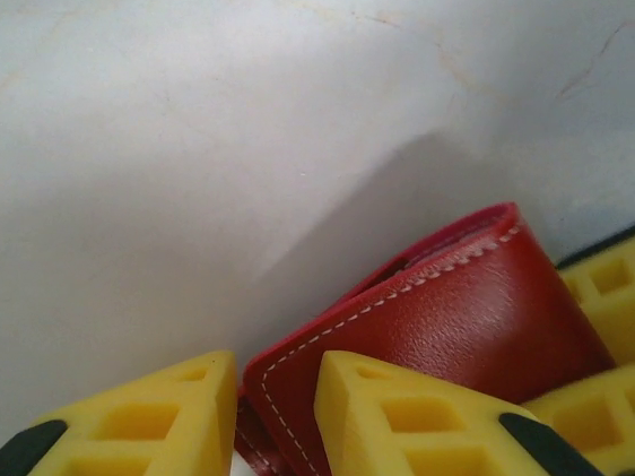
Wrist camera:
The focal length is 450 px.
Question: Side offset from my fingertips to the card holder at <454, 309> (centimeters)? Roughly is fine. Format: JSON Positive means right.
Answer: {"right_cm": 3}

